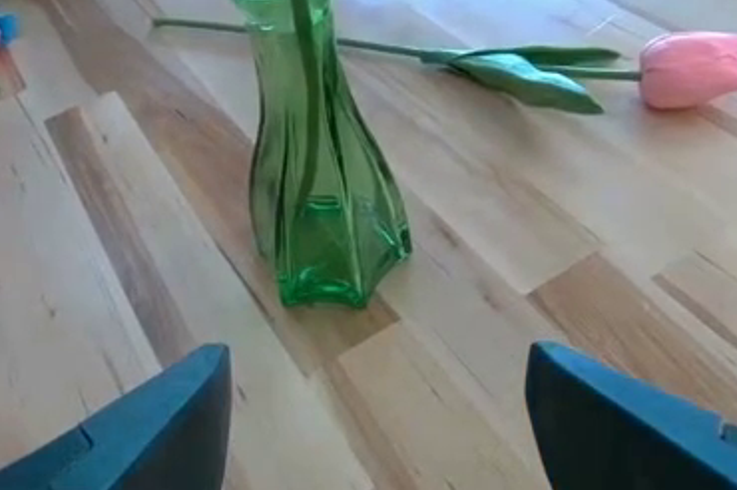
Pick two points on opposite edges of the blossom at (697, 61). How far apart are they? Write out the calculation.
Actual size: about 3.2 cm
Edges: (697, 32), (697, 104)
Size in the image = 104 - 32 = 72 px
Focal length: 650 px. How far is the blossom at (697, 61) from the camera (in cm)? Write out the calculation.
Depth = focal length * actual size / size in the image = 650 * 3.2 / 72 = 28.9 cm
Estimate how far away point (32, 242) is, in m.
0.305
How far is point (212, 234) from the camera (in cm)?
29.3
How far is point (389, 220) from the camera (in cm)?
24.9
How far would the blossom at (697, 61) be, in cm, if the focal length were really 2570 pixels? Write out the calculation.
Depth = focal length * actual size / size in the image = 2570 * 3.2 / 72 = 114.2 cm
